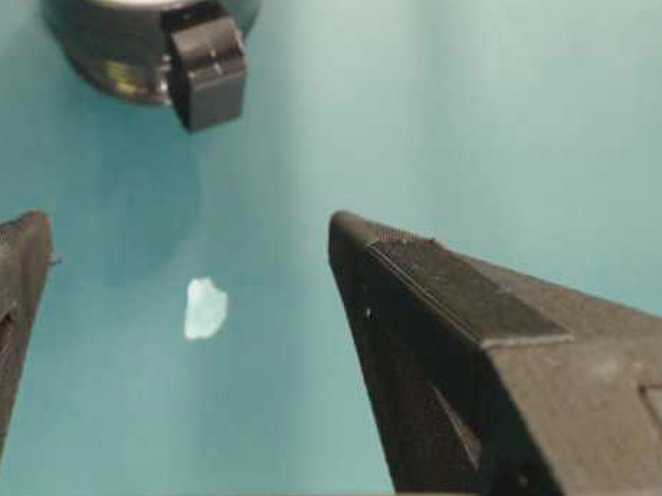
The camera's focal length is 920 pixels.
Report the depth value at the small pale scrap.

0.27 metres

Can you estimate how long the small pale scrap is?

0.02 metres

